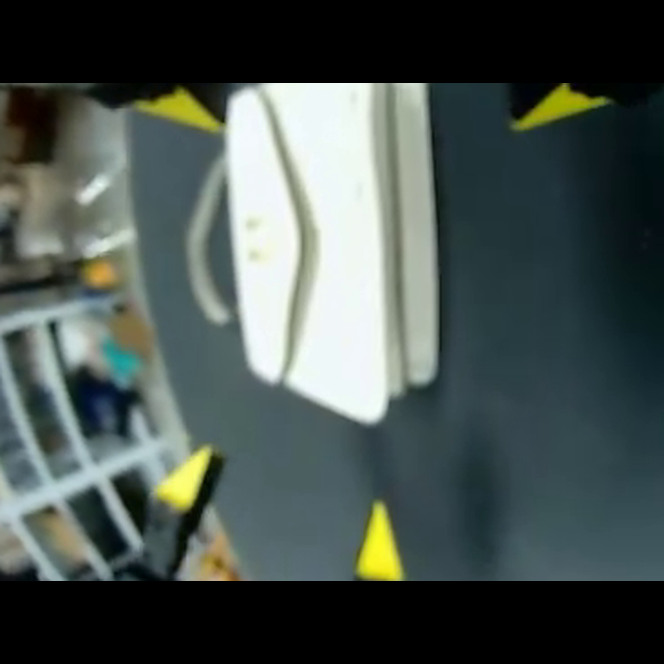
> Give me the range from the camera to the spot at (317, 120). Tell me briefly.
Roughly 17.9 centimeters.
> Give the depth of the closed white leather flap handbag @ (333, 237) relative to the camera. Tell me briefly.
Maybe 19.4 centimeters.
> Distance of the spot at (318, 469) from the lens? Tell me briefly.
Roughly 35.9 centimeters.
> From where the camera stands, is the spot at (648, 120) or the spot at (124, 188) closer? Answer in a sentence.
The spot at (648, 120) is closest.
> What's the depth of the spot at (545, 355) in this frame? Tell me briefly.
Maybe 19.6 centimeters.
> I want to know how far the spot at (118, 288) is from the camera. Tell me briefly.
248.4 centimeters, roughly.
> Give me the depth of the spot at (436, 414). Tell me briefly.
Around 25.5 centimeters.
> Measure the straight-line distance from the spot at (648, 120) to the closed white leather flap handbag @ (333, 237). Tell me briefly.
17.8 centimeters
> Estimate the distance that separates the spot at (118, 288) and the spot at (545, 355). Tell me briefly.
Roughly 284.7 centimeters in a straight line.
